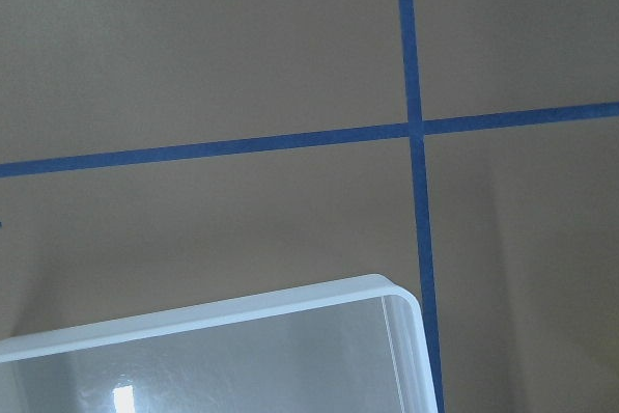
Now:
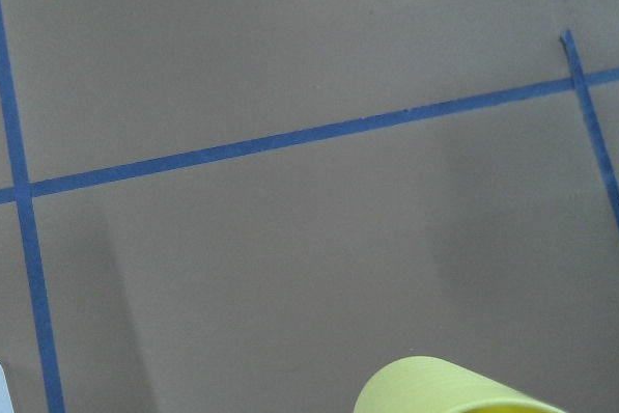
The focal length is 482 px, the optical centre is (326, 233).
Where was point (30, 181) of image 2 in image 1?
[423, 118]
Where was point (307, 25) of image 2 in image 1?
out of view
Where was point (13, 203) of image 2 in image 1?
[407, 138]
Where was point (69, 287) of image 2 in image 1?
[451, 223]
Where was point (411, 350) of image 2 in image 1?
out of view
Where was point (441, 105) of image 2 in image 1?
out of view
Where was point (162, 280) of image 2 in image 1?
[535, 227]
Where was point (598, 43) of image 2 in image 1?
out of view
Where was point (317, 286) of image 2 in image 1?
out of view
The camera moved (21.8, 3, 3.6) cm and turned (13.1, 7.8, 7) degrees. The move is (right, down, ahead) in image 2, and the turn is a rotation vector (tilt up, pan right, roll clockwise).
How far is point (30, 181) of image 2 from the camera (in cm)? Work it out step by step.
Same point in image 1: (423, 118)
Lens distortion: small
With the camera's turn undone = (423, 118) rotated by (-13.1, -7.8, -7) degrees = (347, 225)
Parallax in x = 347 - 30 = 317 px
Pixels from centre = 347 - 326 = 21 px
Depth = (focal length × move right - pixels from centre × move ahead) / parallax = (482 × 21.8 - 21 × 3.6) / 317 = (10507.6 - 75.6) / 317 = 10432 / 317 = 32.9 cm
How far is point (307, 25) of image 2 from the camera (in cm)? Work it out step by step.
Same point in image 1: out of view, so can't triangulate
Estimated depth ≈ 35.9 cm
